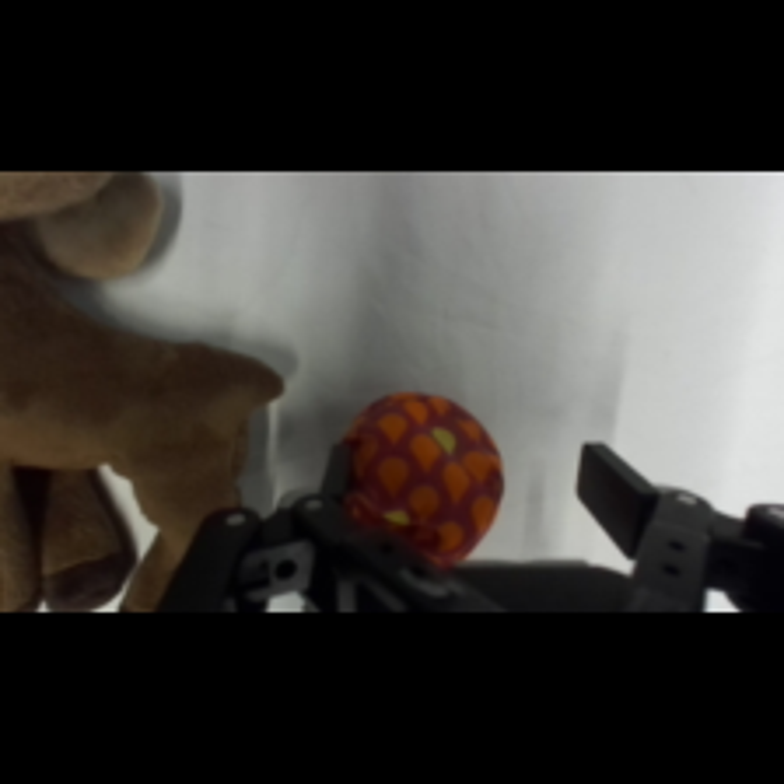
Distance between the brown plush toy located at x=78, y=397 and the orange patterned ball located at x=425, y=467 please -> 0.104 meters
